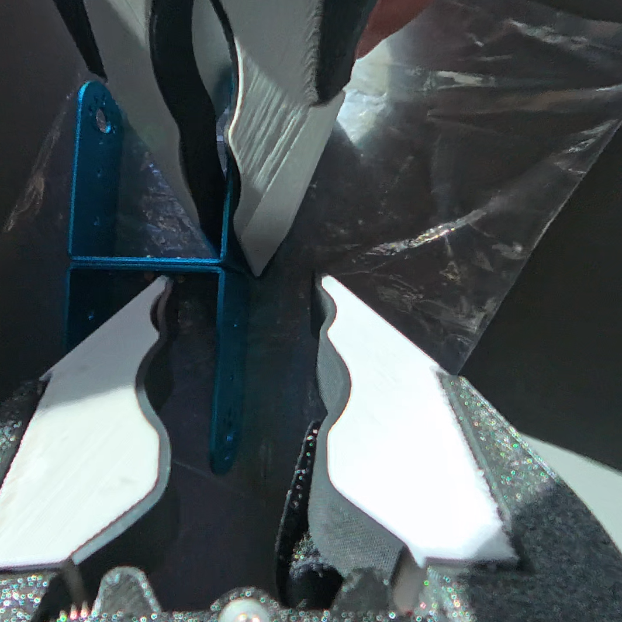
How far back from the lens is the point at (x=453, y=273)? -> approx. 149 millimeters
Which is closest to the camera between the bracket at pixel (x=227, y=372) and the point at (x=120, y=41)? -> the point at (x=120, y=41)
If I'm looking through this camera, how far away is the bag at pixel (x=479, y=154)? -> approx. 150 millimeters
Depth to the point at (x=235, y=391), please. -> approx. 146 millimeters
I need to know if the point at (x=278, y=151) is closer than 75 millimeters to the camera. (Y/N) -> N
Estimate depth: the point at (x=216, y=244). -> approx. 147 millimeters
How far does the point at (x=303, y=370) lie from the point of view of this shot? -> approx. 154 millimeters
